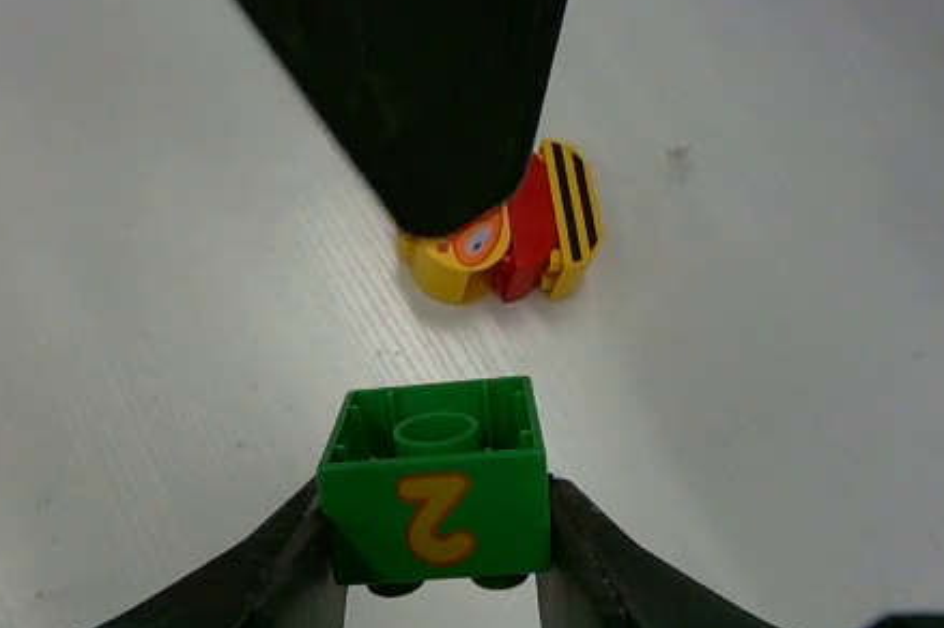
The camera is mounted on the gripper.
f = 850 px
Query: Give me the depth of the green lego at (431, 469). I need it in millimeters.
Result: About 116 millimeters.
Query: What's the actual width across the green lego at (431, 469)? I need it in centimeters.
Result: 3.1 centimeters or so.
